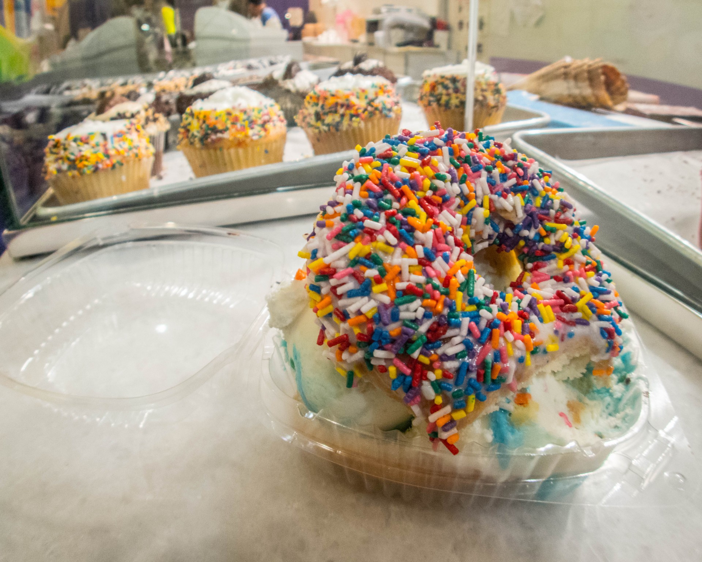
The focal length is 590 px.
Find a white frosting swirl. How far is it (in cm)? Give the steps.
Location: (232, 100)
Opposite edges: (192, 104), (270, 97)
Size in the image = √((270 − 192)² + (104 − 97)²) = 78 px
Physical size ≈ 6.2 cm
Distance from the camera = focal length × physical size / size in the image = 590 × 6.2 / 78 = 46.9 cm
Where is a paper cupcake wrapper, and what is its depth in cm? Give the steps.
Location: (234, 156)
Opposite edges: (189, 161), (284, 148)
Size in the image = √((284 − 189)² + (161 − 148)²) = 96 px
Physical size ≈ 7.8 cm
Distance from the camera = focal length × physical size / size in the image = 590 × 7.8 / 96 = 47.9 cm
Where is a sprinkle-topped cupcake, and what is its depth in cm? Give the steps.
Location: (97, 160)
Opposite edges: (45, 170), (152, 149)
Size in the image = √((152 − 45)² + (170 − 149)²) = 109 px
Physical size ≈ 8.1 cm
Distance from the camera = focal length × physical size / size in the image = 590 × 8.1 / 109 = 43.8 cm
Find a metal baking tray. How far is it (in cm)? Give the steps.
Location: (246, 177)
Opposite edges: (27, 219), (545, 118)
Size in the image = √((545 − 27)² + (219 − 118)²) = 528 px
Physical size ≈ 40.5 cm
Distance from the camera = focal length × physical size / size in the image = 590 × 40.5 / 528 = 45.3 cm
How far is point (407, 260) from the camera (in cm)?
21.9
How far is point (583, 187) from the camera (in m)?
0.383
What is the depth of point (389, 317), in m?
0.217
